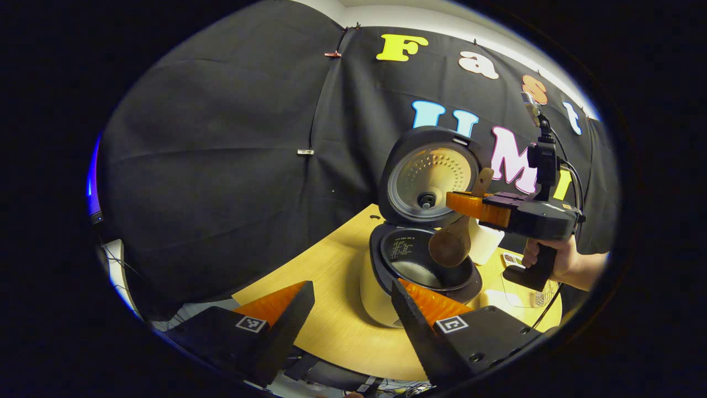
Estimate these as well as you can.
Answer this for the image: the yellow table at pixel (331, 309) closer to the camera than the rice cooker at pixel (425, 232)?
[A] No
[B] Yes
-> [B] Yes
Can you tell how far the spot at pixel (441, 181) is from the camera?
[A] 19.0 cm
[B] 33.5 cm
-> [B] 33.5 cm
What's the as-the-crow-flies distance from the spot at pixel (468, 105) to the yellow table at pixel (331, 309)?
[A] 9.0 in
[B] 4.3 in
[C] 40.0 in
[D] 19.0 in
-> [C] 40.0 in
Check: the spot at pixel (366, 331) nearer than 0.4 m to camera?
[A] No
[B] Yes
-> [B] Yes
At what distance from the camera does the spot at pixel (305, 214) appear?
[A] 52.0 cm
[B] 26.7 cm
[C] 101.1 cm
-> [C] 101.1 cm
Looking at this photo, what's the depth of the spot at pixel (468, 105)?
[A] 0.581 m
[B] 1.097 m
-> [A] 0.581 m
